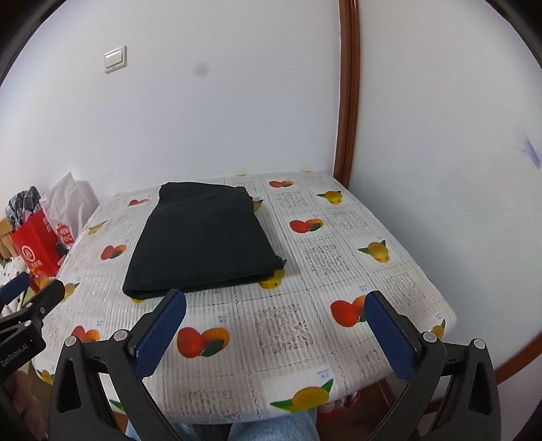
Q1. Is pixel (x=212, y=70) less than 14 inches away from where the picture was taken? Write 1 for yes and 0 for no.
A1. 0

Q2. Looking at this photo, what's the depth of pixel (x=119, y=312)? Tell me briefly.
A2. Approximately 11.0 inches.

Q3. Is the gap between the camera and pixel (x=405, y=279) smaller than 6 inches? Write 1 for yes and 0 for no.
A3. 0

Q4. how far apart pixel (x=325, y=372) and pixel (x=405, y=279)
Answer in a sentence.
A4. It's about 10.6 inches.

